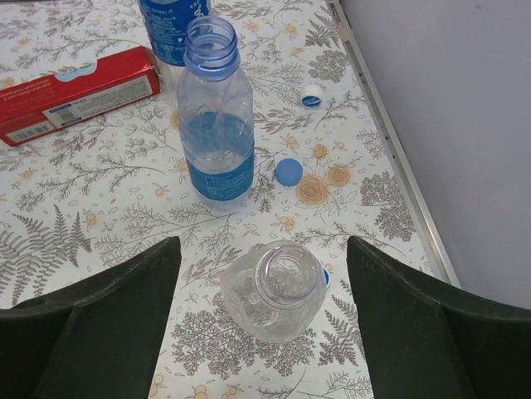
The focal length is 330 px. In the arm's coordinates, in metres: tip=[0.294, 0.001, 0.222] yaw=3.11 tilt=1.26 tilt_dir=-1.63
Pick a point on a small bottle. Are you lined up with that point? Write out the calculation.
Small bottle: pixel (214, 91)
Spot straight below the gripper: (249, 296)
Error right in the picture ≈ -0.030 m
Error up in the picture ≈ 0.102 m
Picture right, in the arm's axes = (cos(yaw), sin(yaw)) = (cos(3.11), sin(3.11)) = (-1.000, 0.032)
Picture up, in the arm's axes = (-sin(yaw), cos(yaw)) = (-0.032, -1.000)
Move = error right * picture right + error up * picture up = -0.030 * (-1.000, 0.032) + 0.102 * (-0.032, -1.000) = (0.027, -0.103) m
New position = tip + move = (0.294, 0.001) + (0.027, -0.103) = (0.321, -0.102) m
Length of the move = sqrt(0.027^2 + (-0.103)^2) = 0.106 m
Lined up (within 0.02 m)? 0.106 >= 0.02, so no
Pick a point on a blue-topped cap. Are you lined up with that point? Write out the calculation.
Blue-topped cap: pixel (288, 172)
Spot straight below the gripper: (249, 296)
Error right in the picture ≈ 0.043 m
Error up in the picture ≈ 0.141 m
Picture right, in the arm's axes = (cos(yaw), sin(yaw)) = (cos(3.11), sin(3.11)) = (-1.000, 0.032)
Picture up, in the arm's axes = (-sin(yaw), cos(yaw)) = (-0.032, -1.000)
Move = error right * picture right + error up * picture up = 0.043 * (-1.000, 0.032) + 0.141 * (-0.032, -1.000) = (-0.048, -0.140) m
New position = tip + move = (0.294, 0.001) + (-0.048, -0.140) = (0.246, -0.139) m
Length of the move = sqrt((-0.048)^2 + (-0.140)^2) = 0.148 m
Lined up (within 0.02 m)? 0.148 >= 0.02, so no
